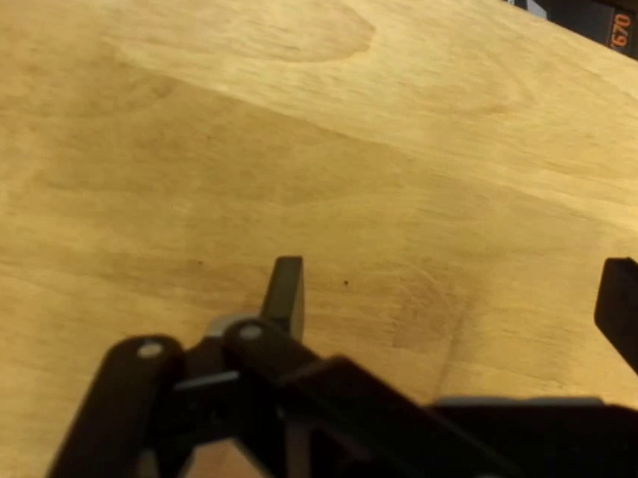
- the surface at 98,469 or the surface at 329,208 nearer camera: the surface at 98,469
- the surface at 102,104 or the surface at 471,70 nearer camera: the surface at 102,104
- distance the surface at 102,104 to the surface at 272,126: 59 mm
- the surface at 323,172 depth (from camera): 216 mm
- estimated depth of the surface at 233,229: 209 mm
- estimated depth of the surface at 272,126: 210 mm
- the surface at 323,172 to the surface at 329,208 straight line: 14 mm
